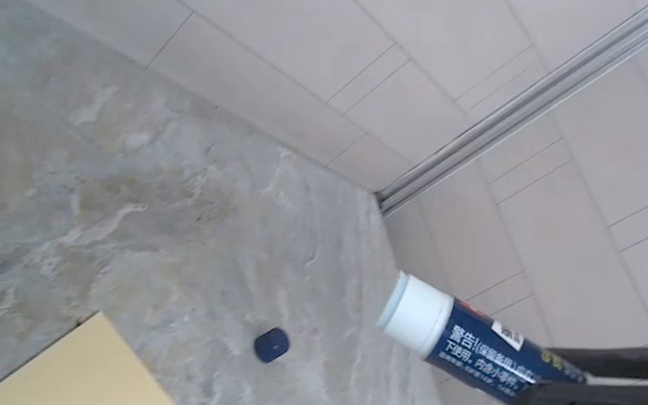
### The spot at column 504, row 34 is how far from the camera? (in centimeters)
70.6 cm.

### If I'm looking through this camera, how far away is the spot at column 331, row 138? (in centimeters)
79.7 cm.

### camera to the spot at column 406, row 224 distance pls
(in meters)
0.918 m.

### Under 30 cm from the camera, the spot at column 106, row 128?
Nope.

